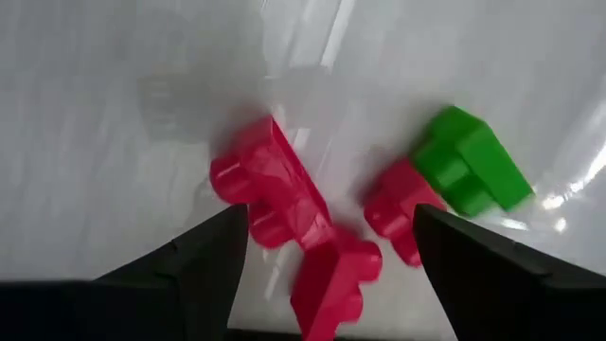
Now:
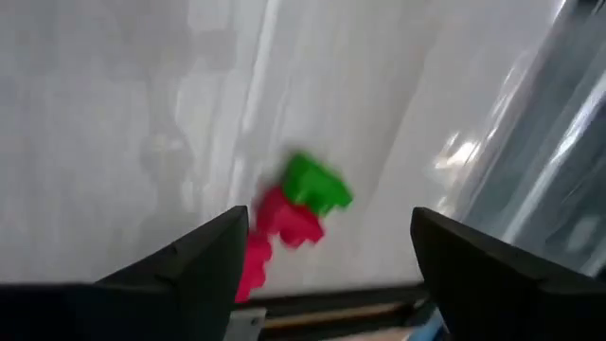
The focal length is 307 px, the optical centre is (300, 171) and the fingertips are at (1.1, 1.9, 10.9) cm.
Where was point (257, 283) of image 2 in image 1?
[347, 316]
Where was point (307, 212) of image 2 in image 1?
[450, 206]
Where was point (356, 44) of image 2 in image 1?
out of view
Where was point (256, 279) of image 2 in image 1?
[349, 309]
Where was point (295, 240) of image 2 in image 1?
[416, 253]
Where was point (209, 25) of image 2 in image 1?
out of view
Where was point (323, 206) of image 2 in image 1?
[477, 201]
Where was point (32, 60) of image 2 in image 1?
out of view
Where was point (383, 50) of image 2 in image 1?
out of view
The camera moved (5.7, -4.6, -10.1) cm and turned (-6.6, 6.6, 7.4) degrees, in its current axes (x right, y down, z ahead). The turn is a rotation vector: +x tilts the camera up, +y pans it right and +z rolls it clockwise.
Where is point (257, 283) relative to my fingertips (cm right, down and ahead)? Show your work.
Match in image 1: (347, 316)
Lens distortion: small
Corrected for the turn = (347, 316) rotated by (6.6, -6.6, -7.4) degrees = (325, 269)
Disparity in x = 325 - 257 = 68 px
Pixels from centre = 325 - 300 = 25 px
Depth = (focal length * move right - pixels from centre * move ahead) / disparity = (307 * 5.7 - 25 * (-10.1)) / 68 = (1749.9 - (-252.5)) / 68 = 2002.4 / 68 = 29.4 cm
Right of the camera = (x - centre x) * depth / focal length = (257 - 300) * 29.4 / 307 = -4.1 cm
Down from the camera = (y - centre y) * depth / focal length = (283 - 171) * 29.4 / 307 = 10.7 cm
From the fingertips = (right, down, depth) - fingertips = (-4.1, 10.7, 29.4) - (1.1, 1.9, 10.9) = (-5.2, 8.8, 18.5) cm
If I closed now, would that point be between the fingertips? no
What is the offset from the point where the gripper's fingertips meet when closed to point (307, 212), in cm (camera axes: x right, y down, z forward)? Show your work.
Match in image 1: (450, 206)
Lens distortion: small
Corrected for the turn = (450, 206) rotated by (6.6, -6.6, -7.4) degrees = (409, 153)
Disparity in x = 409 - 307 = 102 px
Pixels from centre = 409 - 300 = 109 px
Depth = (focal length * move right - pixels from centre * move ahead) / disparity = (307 * 5.7 - 109 * (-10.1)) / 102 = (1749.9 - (-1100.9)) / 102 = 2850.8 / 102 = 27.9 cm
Right of the camera = (x - centre x) * depth / focal length = (307 - 300) * 27.9 / 307 = 0.6 cm
Down from the camera = (y - centre y) * depth / focal length = (212 - 171) * 27.9 / 307 = 3.7 cm
From the fingertips = (right, down, depth) - fingertips = (0.6, 3.7, 27.9) - (1.1, 1.9, 10.9) = (-0.5, 1.8, 17.0) cm
If I closed now, would that point be between the fingertips? no
